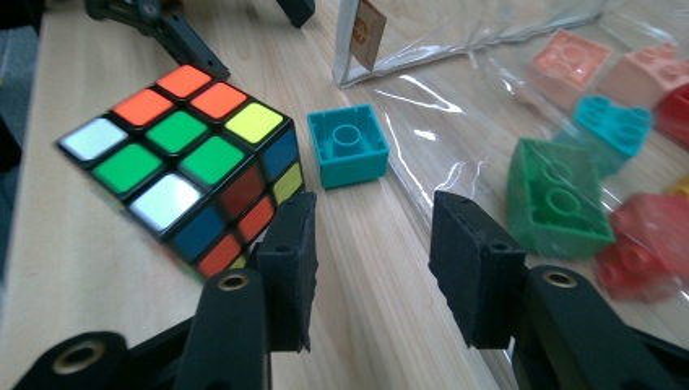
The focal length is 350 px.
Put a dot at the midpoint of the light blue toy brick seen at (613, 125) and the cube seen at (190, 150): is the cube seen at (190, 150) to the dot's right or left? Answer: left
Is the claim 'the light blue toy brick seen at (613, 125) is nearer the camera than the cube seen at (190, 150)' false? Answer: yes
If the small teal plastic building block seen at (350, 143) and the cube seen at (190, 150) were swept rightward together in the camera's view, which of the cube seen at (190, 150) or the small teal plastic building block seen at (350, 143) would be at the back, liable to be bumped from behind? Answer: the cube
Shifting the small teal plastic building block seen at (350, 143) which way, right or left in the camera view, would widen the horizontal gap between it and the light blue toy brick seen at (613, 125)? Answer: left
Would the cube seen at (190, 150) take up less of the picture if it were relocated to the light blue toy brick seen at (613, 125)'s position? Answer: yes
